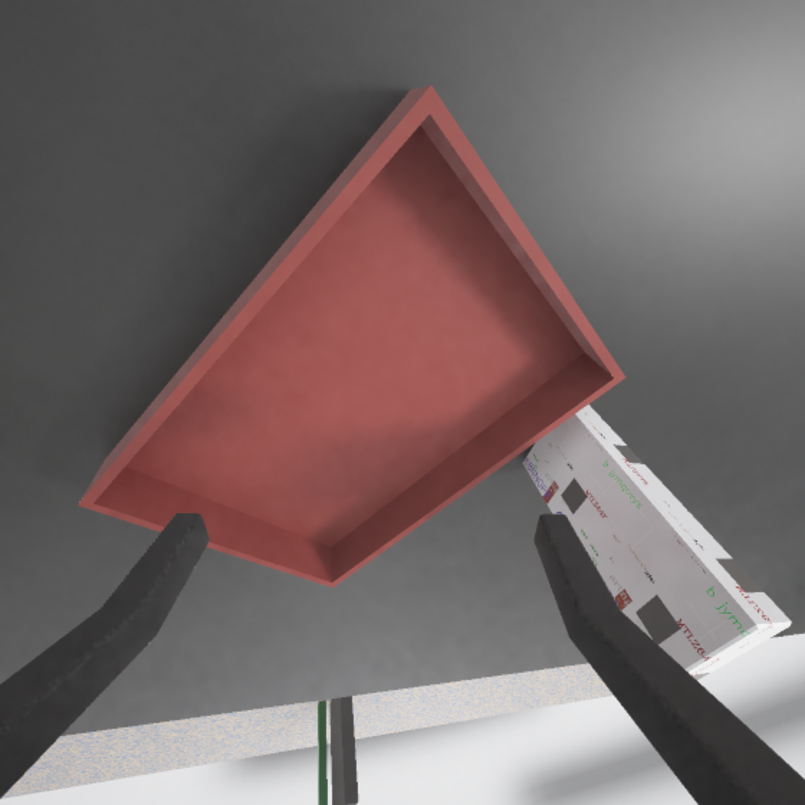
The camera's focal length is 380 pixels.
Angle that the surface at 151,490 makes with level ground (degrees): 90
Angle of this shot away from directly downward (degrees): 38
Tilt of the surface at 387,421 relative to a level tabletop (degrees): 0
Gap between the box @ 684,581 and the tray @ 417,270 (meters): 0.015
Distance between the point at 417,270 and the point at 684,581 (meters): 0.136
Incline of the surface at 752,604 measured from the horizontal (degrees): 90
